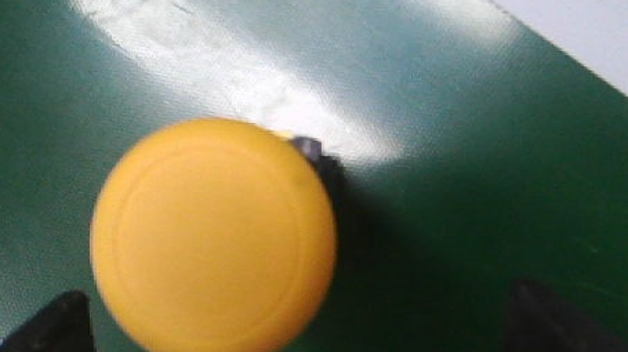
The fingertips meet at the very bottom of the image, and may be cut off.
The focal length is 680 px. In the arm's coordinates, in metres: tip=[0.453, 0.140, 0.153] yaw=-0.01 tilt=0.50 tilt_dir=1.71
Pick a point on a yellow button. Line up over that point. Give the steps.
Yellow button: pixel (214, 242)
Going straight down, the gripper lands at: (312, 340)
Gap right in the image ≈ -0.013 m
Gap up in the image ≈ 0.017 m
Image right, in the arm's axes = (cos(yaw), sin(yaw)) = (cos(-0.01), sin(-0.01)) = (1.000, -0.010)
Image up, in the arm's axes = (-sin(yaw), cos(yaw)) = (0.010, 1.000)
Move = gap right × image right + gap up × image up = -0.013 × (1.000, -0.010) + 0.017 × (0.010, 1.000) = (-0.013, 0.017) m
Target = tip + move = (0.453, 0.140) + (-0.013, 0.017) = (0.440, 0.157) m
Length of the move = √((-0.013)² + 0.017²) = 0.021 m
Lined up before the move (within 0.02 m)? 0.021 ≥ 0.02, so no
